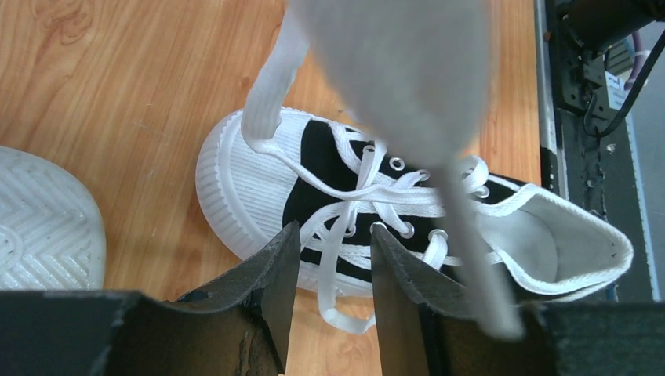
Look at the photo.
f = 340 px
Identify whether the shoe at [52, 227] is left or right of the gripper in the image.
left

